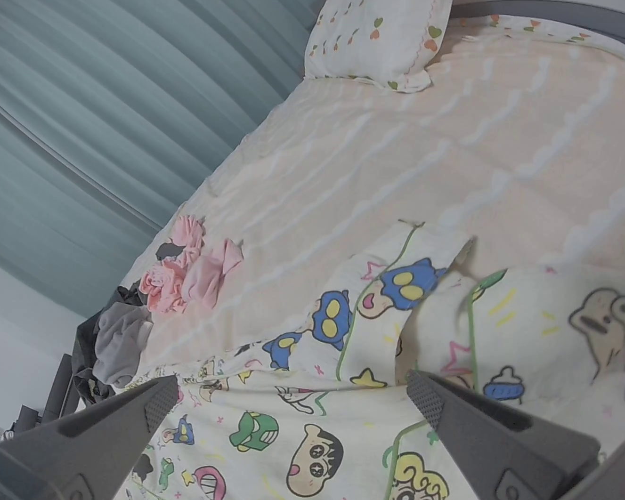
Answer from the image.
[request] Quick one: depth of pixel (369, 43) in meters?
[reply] I'd estimate 0.357 meters.
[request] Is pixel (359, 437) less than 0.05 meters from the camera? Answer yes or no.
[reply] no
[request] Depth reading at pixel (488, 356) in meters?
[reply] Close to 0.095 meters.
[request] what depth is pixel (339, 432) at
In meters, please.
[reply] The depth is 0.134 meters.
